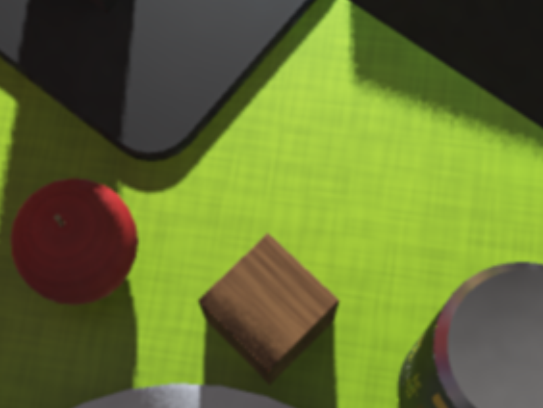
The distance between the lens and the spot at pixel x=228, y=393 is 440 millimetres.
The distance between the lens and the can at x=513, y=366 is 339 millimetres.
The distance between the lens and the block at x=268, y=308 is 425 millimetres.
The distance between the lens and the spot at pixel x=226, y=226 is 484 millimetres.
